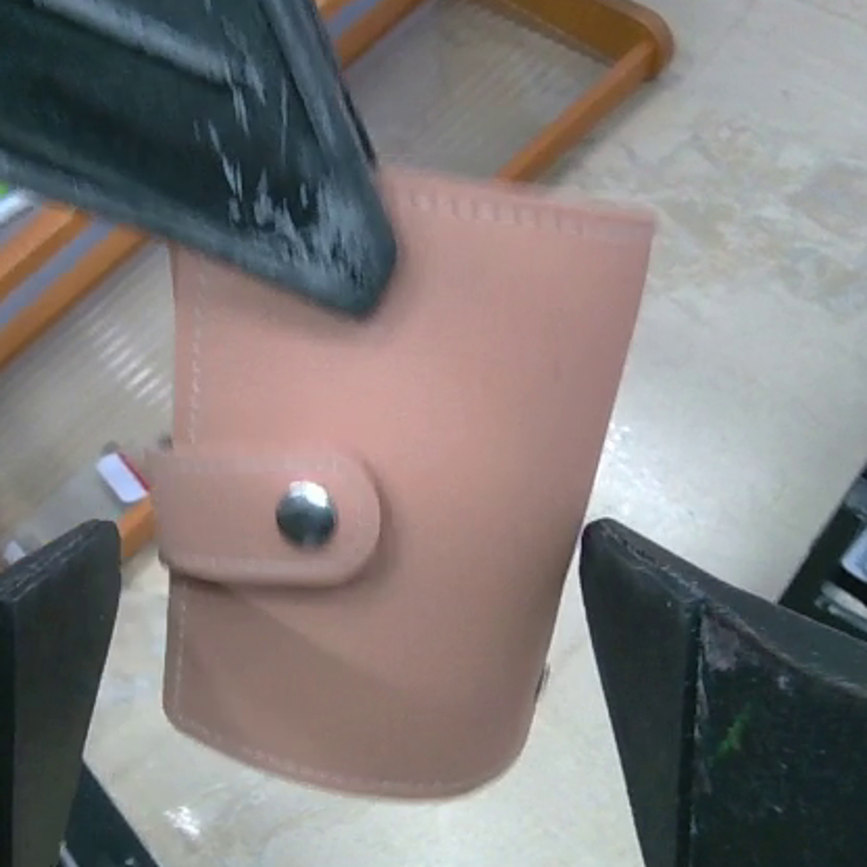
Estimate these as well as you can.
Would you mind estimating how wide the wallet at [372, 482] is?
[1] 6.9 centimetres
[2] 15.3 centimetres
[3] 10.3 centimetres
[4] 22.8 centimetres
[1]
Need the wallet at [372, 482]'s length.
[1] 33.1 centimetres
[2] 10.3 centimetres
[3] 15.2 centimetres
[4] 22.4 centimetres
[2]
